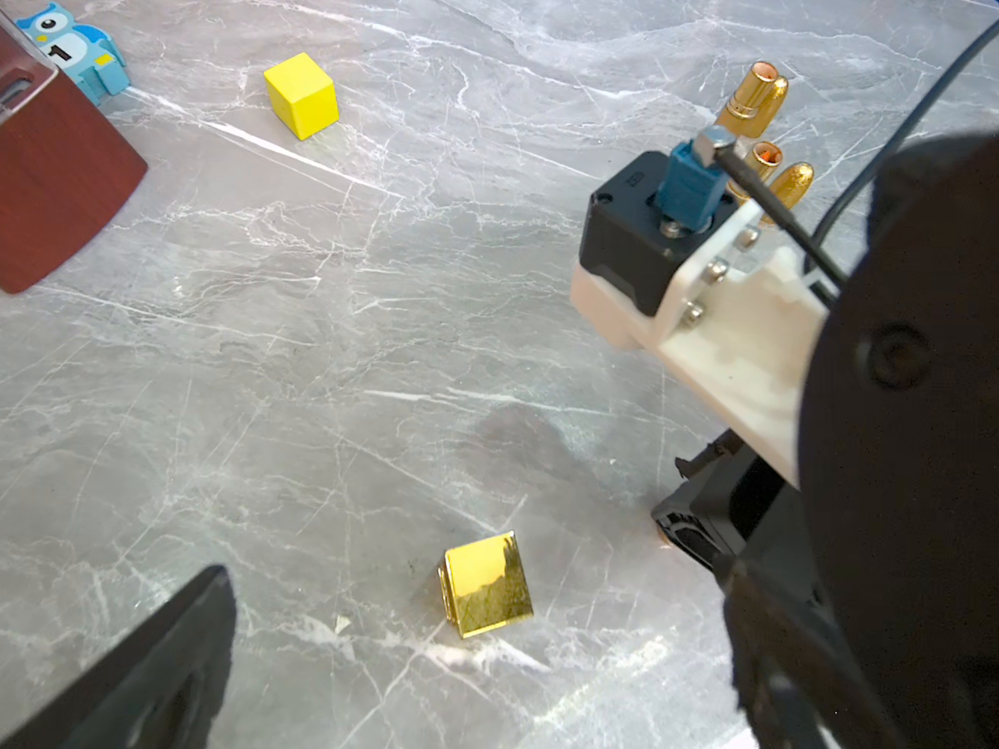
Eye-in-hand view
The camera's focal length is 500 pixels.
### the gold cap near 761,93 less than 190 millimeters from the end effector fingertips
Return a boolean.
False

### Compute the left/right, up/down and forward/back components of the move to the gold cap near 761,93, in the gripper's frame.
Right 169 millimeters, up 56 millimeters, forward 264 millimeters

